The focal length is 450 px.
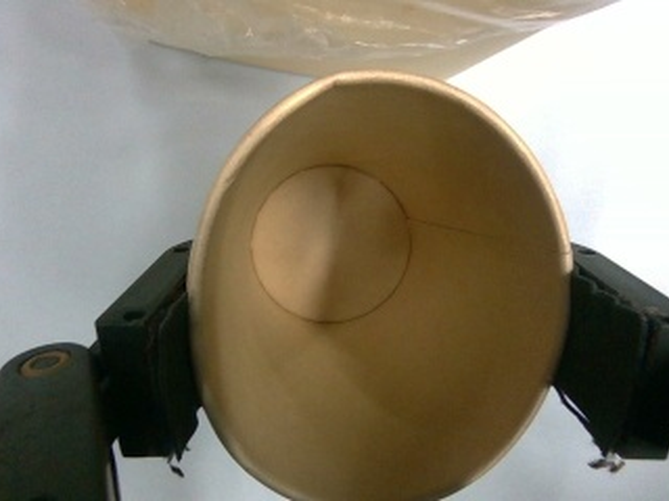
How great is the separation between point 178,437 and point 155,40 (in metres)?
0.151

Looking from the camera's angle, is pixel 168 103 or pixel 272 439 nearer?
pixel 272 439

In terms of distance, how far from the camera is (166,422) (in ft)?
0.223

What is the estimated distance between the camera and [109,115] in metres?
0.169

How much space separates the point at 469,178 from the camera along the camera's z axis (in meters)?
0.094

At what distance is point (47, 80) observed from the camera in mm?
166

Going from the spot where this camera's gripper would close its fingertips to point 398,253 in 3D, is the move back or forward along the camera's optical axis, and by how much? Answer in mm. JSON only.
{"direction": "forward", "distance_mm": 35}

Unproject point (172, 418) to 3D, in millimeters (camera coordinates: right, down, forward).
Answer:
(-25, 26, 69)

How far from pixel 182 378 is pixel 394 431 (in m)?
0.046

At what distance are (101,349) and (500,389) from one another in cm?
7.1

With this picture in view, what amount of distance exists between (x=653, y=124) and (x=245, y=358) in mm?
200

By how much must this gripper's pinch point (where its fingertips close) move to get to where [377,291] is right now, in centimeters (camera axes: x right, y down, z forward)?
(0.4, 0.7, 3.7)

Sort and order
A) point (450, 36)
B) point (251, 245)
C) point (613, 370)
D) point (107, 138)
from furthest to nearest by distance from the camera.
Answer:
1. point (107, 138)
2. point (251, 245)
3. point (450, 36)
4. point (613, 370)

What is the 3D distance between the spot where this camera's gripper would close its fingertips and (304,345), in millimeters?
32

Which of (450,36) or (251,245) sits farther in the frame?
(251,245)

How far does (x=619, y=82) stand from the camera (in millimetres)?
189

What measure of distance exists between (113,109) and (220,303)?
0.121 meters

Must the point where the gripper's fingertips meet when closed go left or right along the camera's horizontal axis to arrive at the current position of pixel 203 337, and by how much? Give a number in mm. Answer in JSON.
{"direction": "left", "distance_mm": 32}

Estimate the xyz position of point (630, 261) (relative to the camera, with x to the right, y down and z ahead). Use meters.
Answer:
(0.130, 0.005, 0.199)

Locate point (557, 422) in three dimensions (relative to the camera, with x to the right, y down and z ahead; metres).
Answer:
(0.100, 0.078, 0.203)

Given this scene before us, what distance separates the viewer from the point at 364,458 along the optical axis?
0.089 metres

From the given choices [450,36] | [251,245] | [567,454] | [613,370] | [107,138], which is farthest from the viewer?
[567,454]

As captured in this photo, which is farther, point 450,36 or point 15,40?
point 15,40

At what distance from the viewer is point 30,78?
165 mm

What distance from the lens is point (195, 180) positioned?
0.175m

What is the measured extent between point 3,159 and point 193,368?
14.6cm

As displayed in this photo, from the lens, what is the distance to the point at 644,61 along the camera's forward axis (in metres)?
0.189
